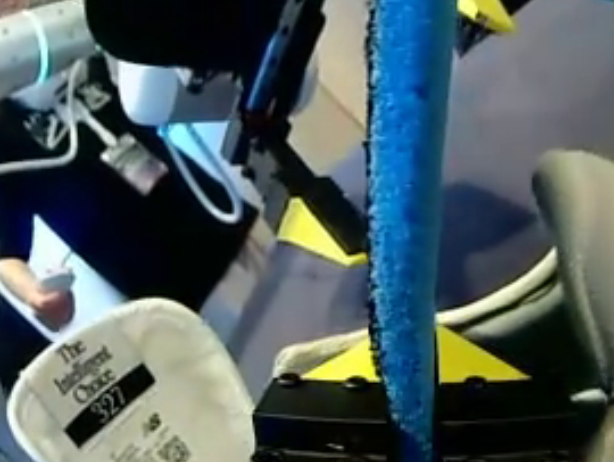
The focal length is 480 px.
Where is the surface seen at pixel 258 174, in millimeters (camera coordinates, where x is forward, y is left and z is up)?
(206, 21, 24)

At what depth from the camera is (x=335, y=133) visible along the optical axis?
6.593 ft

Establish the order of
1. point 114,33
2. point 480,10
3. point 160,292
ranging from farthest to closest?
point 160,292
point 114,33
point 480,10

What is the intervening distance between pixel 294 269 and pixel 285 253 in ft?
0.351

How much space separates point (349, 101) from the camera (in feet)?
6.161

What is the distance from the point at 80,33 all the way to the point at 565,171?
65.3 cm

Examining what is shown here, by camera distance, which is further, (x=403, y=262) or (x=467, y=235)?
(x=467, y=235)

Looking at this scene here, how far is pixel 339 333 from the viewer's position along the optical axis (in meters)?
0.402

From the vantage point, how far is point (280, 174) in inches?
7.47

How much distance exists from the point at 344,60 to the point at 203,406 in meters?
1.759

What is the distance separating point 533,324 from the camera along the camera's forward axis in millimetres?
115

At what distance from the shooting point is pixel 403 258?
0.068 meters

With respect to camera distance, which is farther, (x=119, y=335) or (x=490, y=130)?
(x=490, y=130)

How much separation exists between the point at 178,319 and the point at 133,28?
0.376ft

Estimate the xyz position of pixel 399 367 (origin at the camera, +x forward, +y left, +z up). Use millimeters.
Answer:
(78, -15, -23)

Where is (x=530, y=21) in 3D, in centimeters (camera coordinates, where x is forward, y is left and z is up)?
(59.0, -31.8, 30.2)

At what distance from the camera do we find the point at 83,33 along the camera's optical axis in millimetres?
565

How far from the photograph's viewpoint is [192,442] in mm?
147

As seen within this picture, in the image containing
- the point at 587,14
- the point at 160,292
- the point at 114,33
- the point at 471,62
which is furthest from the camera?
the point at 160,292

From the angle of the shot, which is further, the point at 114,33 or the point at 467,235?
the point at 467,235

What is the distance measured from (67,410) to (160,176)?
97.0 centimetres

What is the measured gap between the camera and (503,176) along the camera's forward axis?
35.8 cm

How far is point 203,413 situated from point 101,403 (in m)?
0.034
